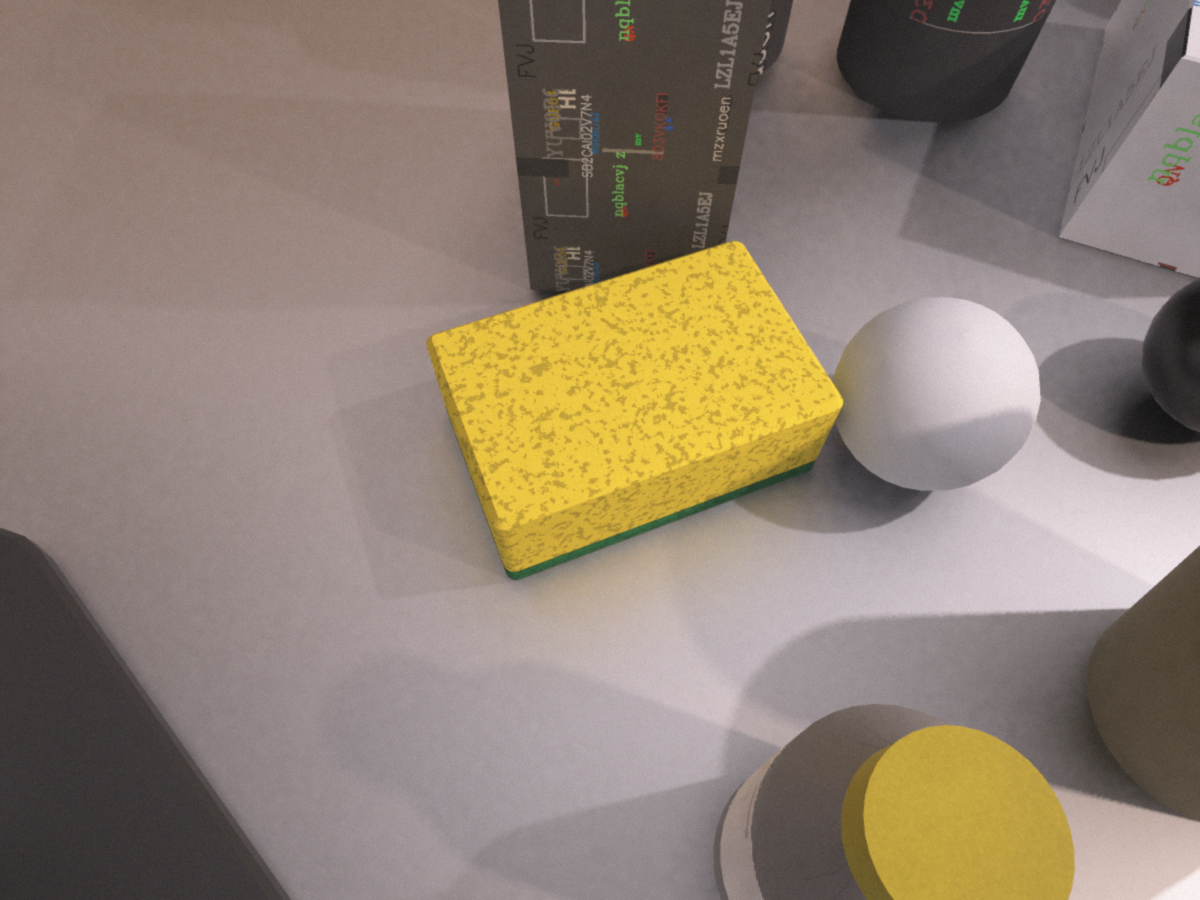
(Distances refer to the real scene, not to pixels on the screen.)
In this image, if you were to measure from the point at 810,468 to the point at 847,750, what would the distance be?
128mm

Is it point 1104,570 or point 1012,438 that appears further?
point 1104,570

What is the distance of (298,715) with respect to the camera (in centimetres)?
22.7

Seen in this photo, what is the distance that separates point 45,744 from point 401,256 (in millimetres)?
188

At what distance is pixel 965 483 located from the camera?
233mm

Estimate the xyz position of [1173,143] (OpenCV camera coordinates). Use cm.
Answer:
(18.5, -9.9, 26.6)

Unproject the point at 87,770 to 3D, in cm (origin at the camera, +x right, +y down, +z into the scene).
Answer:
(-13.1, 8.2, 21.0)

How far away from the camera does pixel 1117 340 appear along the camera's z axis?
0.945ft

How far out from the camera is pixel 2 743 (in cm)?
21.4

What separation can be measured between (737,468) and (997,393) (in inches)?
2.79

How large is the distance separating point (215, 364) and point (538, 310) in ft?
0.396

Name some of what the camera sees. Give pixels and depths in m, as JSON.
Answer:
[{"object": "ball", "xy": [936, 393], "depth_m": 0.217}]

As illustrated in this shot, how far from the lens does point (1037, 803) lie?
122mm

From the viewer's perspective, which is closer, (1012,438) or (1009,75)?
(1012,438)

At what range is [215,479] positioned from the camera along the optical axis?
26.2cm

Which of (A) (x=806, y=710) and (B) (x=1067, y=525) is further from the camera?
(B) (x=1067, y=525)

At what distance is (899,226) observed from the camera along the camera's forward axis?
314 millimetres

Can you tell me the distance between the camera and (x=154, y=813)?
0.674ft
